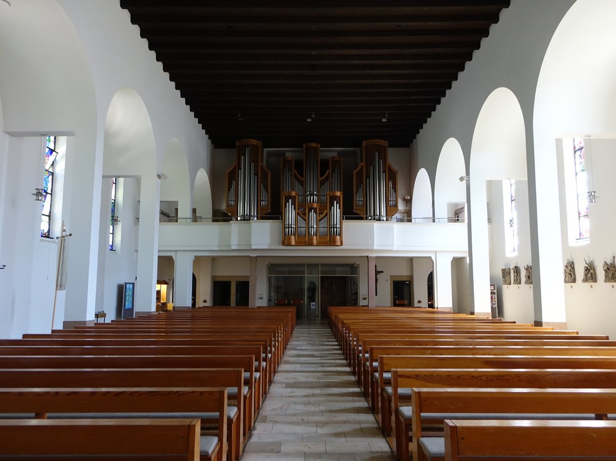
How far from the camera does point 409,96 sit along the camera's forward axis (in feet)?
37.7

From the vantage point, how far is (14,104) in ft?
22.1

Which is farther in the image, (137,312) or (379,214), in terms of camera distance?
(379,214)

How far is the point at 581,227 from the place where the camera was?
10.1m

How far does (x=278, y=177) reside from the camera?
54.9 feet

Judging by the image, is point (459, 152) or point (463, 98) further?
point (459, 152)

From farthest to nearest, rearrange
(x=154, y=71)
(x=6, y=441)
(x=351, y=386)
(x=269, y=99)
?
(x=269, y=99) > (x=154, y=71) > (x=351, y=386) > (x=6, y=441)

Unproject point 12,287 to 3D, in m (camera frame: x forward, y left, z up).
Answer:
(7.72, 4.74, -0.91)

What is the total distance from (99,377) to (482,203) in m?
8.64

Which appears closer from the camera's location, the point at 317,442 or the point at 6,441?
the point at 6,441

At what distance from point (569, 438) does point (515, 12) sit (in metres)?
7.51

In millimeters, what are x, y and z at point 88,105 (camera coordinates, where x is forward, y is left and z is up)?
(6773, 3084, 1757)

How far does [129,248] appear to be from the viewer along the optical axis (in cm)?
1398

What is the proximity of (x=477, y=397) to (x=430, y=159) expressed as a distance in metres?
11.6

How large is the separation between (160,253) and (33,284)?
17.4ft

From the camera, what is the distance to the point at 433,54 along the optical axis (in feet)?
31.3

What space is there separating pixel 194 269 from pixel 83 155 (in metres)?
10.6

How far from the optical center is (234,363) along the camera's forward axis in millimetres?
3215

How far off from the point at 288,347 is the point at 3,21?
639 cm

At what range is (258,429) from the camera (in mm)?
3551

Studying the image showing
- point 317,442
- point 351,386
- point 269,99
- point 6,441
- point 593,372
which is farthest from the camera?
point 269,99

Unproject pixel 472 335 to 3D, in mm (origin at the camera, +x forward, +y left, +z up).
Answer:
(5148, -1752, -1121)

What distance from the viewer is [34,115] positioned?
6801mm
